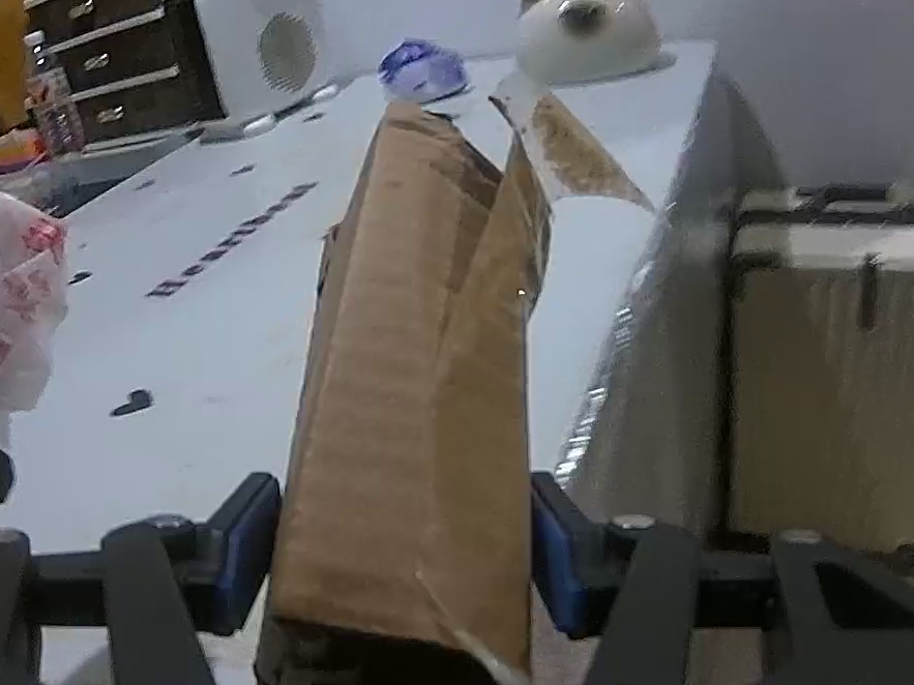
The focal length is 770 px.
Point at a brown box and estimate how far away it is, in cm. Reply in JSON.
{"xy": [402, 559], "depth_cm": 9.8}
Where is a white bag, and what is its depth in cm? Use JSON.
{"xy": [0, 278], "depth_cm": 21.7}
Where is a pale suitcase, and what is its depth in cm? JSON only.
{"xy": [862, 293], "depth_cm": 78.4}
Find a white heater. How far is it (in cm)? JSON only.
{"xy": [253, 8], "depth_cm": 95.5}
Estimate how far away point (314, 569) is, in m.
0.097
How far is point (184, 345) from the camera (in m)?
0.482
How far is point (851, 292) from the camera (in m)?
0.790
